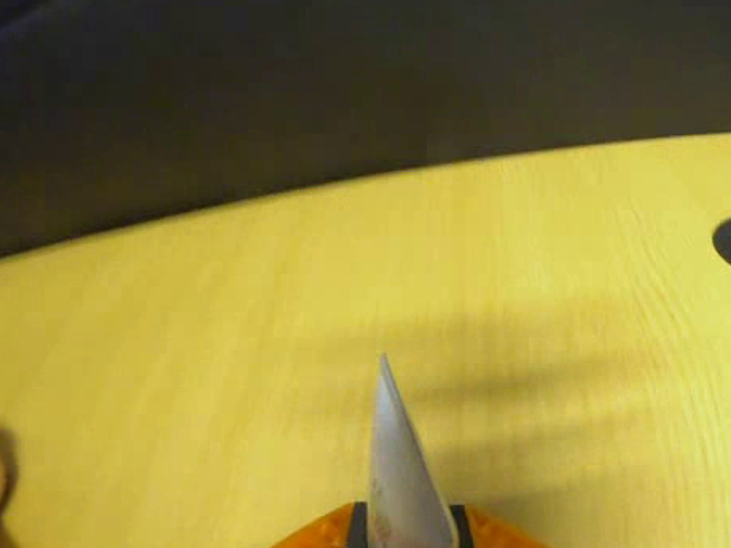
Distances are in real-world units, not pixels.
### I'd like to know the distance between point (332, 336) and point (78, 19). Reply in plain English.
distance from point (332, 336) to point (78, 19) is roughly 28.8 cm

### What's the distance from my viewpoint to point (332, 336)? Reply in plain English.
Point (332, 336) is at a depth of 28.4 cm.

### how much further is point (478, 196) than point (171, 383) from the cam
Reply in plain English.
The additional distance from the camera to point (478, 196), beyond point (171, 383), is 4.6 cm.

### Estimate the distance that separates point (478, 196) and point (109, 298). Reply in plain English.
A string stretched from point (478, 196) to point (109, 298) would measure 30.6 cm.

### Point (32, 461) and point (37, 375): which one is nearer to the camera? Reply in plain English.
In this photo, of point (32, 461) and point (37, 375), the one closer to the camera is point (32, 461).

### nearer the camera? point (78, 19) or point (109, 298)
Reply in plain English.
Comparing point (78, 19) with point (109, 298), the nearer to the camera is point (78, 19).

### Point (171, 383) from point (37, 375), distance? Reply in plain English.
In the real scene, point (171, 383) and point (37, 375) are separated by 15.3 cm, point to point.

